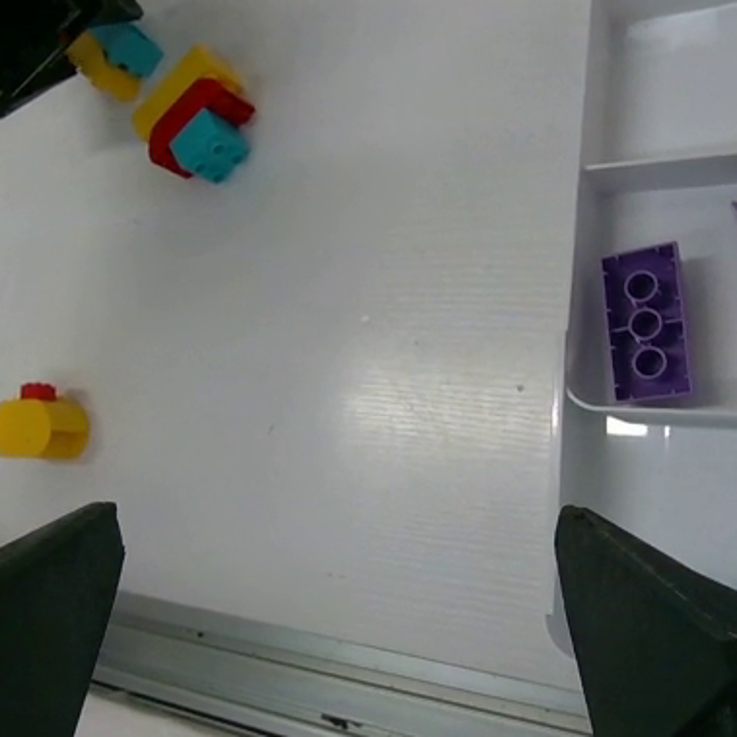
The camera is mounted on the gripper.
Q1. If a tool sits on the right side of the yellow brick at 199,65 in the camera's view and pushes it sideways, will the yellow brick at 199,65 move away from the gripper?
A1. yes

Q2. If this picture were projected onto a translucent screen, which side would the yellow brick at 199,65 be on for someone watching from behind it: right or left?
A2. right

